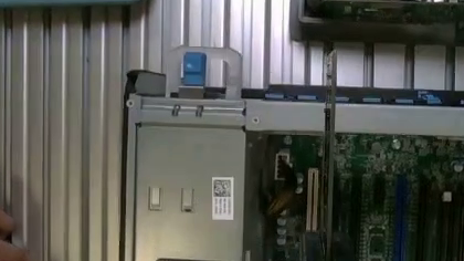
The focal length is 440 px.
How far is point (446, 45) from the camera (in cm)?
42.0
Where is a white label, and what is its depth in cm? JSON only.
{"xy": [223, 185], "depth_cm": 25.9}
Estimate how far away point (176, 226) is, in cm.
26.0
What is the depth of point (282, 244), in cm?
40.3
